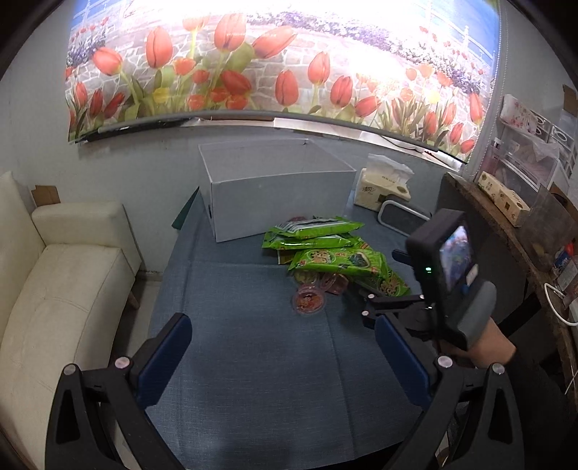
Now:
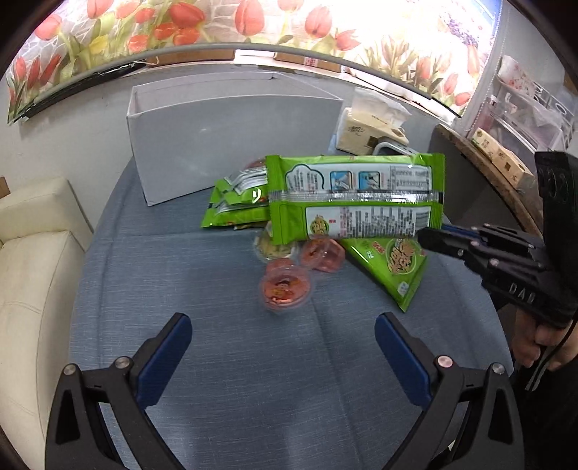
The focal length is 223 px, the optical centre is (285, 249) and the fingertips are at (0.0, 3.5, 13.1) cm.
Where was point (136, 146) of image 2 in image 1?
[215, 203]
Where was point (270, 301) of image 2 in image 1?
[298, 308]
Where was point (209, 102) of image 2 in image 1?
[267, 177]
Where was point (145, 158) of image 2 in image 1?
[220, 210]
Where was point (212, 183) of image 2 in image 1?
[263, 230]
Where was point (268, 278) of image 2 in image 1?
[299, 293]
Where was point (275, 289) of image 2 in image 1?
[302, 300]
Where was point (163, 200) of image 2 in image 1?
[226, 239]
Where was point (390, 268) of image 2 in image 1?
[379, 294]
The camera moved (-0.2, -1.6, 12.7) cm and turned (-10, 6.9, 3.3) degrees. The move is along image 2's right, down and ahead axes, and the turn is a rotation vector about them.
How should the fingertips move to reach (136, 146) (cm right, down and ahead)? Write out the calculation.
Same point in image 1: (215, 203)
Lens distortion: too large to triangulate
Estimated depth ≈ 17.0 cm
Right of the camera ≈ -15.0 cm
Down from the camera ≈ -10.5 cm
Offset = (right, down, depth) − fingertips = (-15.0, -10.5, 17.0) − (0.0, 3.5, 13.1) = (-15.0, -14.0, 3.9) cm
Between the fingers? no
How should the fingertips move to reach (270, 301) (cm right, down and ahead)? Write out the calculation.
Same point in image 1: (298, 308)
Lens distortion: small
With the camera's turn undone = (298, 308) rotated by (10, -6.9, -3.3) degrees = (273, 268)
Parallax in y = 268 − 301 = -33 px
Pixels from centre = 268 − 249 = 19 px
Depth = (focal length × move down − pixels from centre × move ahead) ÷ parallax = (223 × (-1.6) − 19 × 12.7) ÷ (-33) = (-356.8 − 241.3) ÷ (-33) = -598.1 ÷ (-33) = 18.1 cm
Right of the camera = (x − centre x) × depth ÷ focal length = (270 − 285) × 18.1 ÷ 223 = -1.2 cm
Down from the camera = (y − centre y) × depth ÷ focal length = (301 − 249) × 18.1 ÷ 223 = 4.2 cm
Offset = (right, down, depth) − fingertips = (-1.2, 4.2, 18.1) − (0.0, 3.5, 13.1) = (-1.2, 0.7, 5.0) cm
Between the fingers? no
